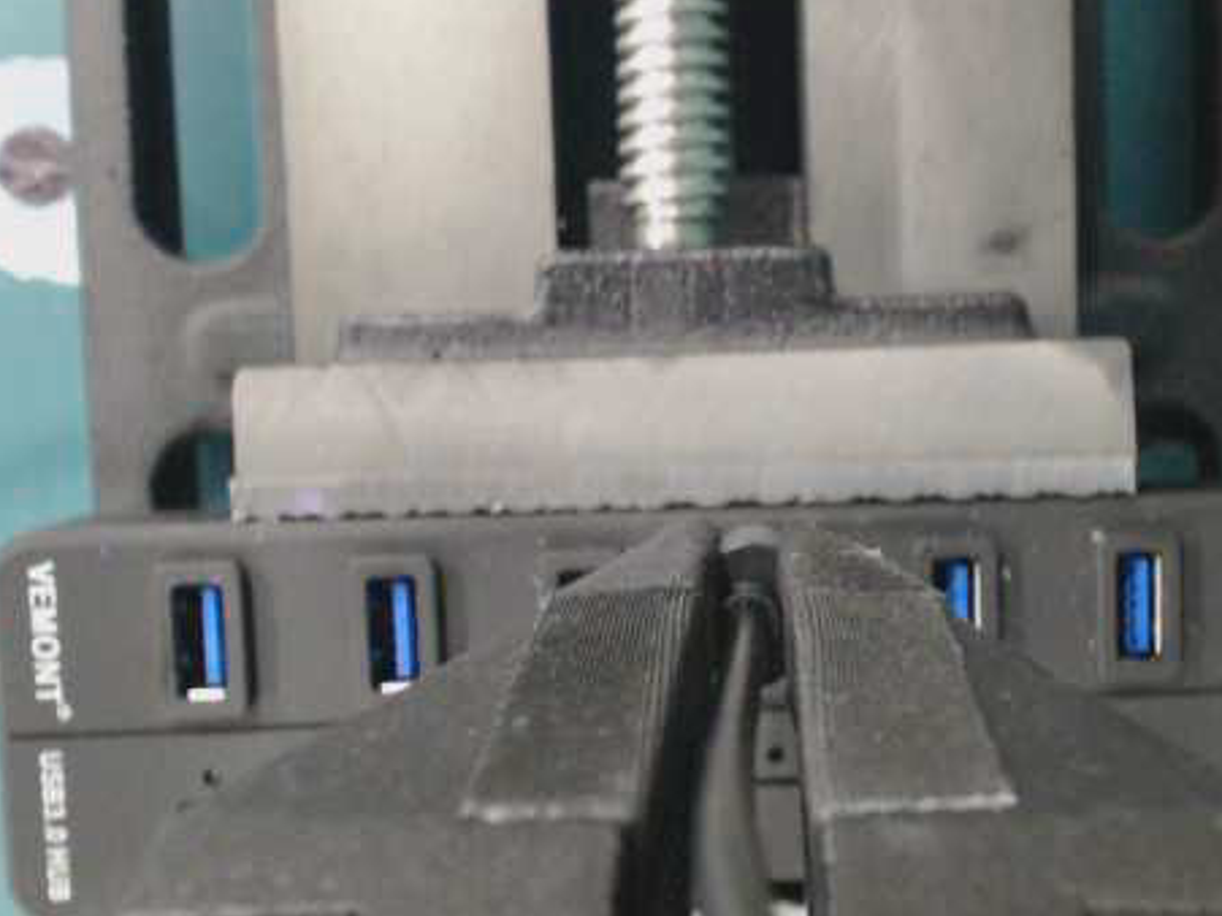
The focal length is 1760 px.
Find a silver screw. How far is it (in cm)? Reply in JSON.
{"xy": [684, 50], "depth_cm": 19.4}
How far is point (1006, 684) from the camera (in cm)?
13.2
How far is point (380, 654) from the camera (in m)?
0.189
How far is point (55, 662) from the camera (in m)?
0.184
